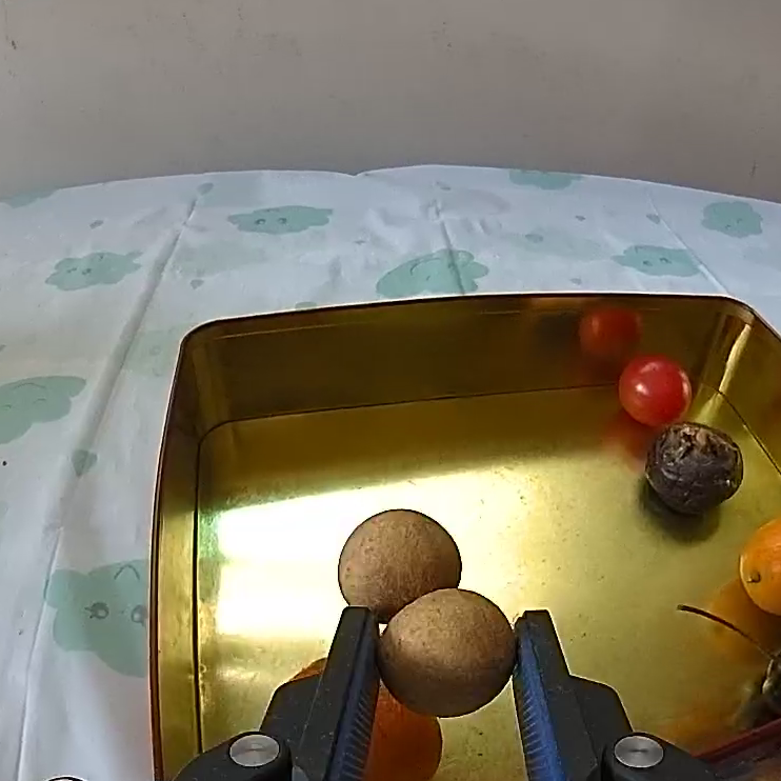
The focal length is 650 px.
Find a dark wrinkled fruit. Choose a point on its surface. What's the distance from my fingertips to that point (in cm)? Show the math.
Where the fingertips would meet: at (443, 627), depth: about 13.1 cm
Dark wrinkled fruit: at (693, 471), depth: about 22.5 cm
Ahead = object depth - fingertip depth = 22.5 - 13.1 = 9.4 cm
Right of the fingertips: about 9.1 cm
Down from the fingertips: about -3.0 cm
Straight-line distance = sqrt(ahead^2 + right^2 + down^2) = sqrt(9.4^2 + 9.1^2 + (-3.0)^2) = 13.4 cm
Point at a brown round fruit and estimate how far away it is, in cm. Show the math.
Position in the image: (447, 651)
Edge pixels: (399, 700), (494, 605)
Span in the image = sqrt((494 - 399)^2 + (700 - 605)^2) = 134 px
Real span: about 2.4 cm
Distance = focal length * real span / span in the image = 650 * 2.4 / 134 = 11.6 cm
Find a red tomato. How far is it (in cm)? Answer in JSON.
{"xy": [652, 385], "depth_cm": 25.4}
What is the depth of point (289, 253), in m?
0.36
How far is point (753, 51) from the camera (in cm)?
50.0
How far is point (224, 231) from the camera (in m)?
0.38
